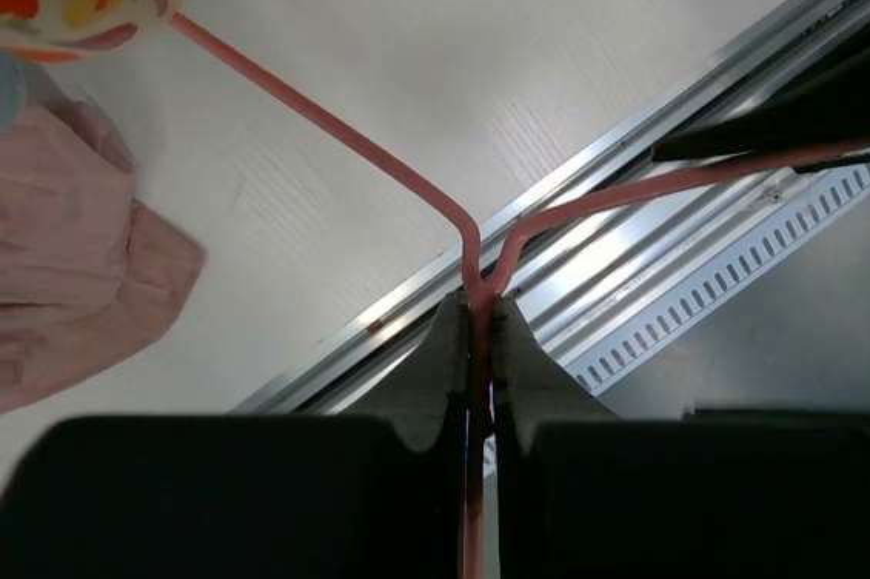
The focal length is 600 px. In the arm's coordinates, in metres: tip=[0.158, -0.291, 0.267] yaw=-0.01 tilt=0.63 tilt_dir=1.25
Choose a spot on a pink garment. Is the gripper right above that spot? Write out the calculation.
Pink garment: at (97, 274)
Going straight down, the gripper lands at: (406, 147)
Gap right in the image: about -0.182 m
Gap up in the image: about -0.067 m
Image right, in the arm's axes = (cos(yaw), sin(yaw)) = (cos(-0.01), sin(-0.01)) = (1.000, -0.010)
Image up, in the arm's axes = (-sin(yaw), cos(yaw)) = (0.010, 1.000)
Move = gap right * image right + gap up * image up = -0.182 * (1.000, -0.010) + (-0.067) * (0.010, 1.000) = (-0.183, -0.065) m
New position = tip + move = (0.158, -0.291) + (-0.183, -0.065) = (-0.025, -0.356) m
Distance to move = sqrt((-0.183)^2 + (-0.065)^2) = 0.194 m
Lined up (within 0.02 m)? 0.194 >= 0.02, so no
